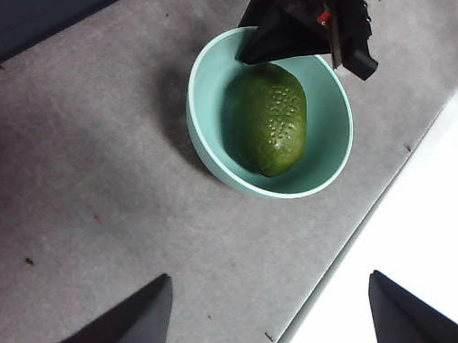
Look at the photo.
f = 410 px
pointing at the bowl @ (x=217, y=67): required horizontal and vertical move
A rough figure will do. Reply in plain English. Move 4 cm left and 5 cm up.
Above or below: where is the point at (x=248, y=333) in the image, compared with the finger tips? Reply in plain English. The point at (x=248, y=333) appears below the finger tips in the image.
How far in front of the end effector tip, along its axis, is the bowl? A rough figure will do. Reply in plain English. Roughly 20 cm.
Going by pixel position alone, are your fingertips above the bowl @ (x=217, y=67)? No.
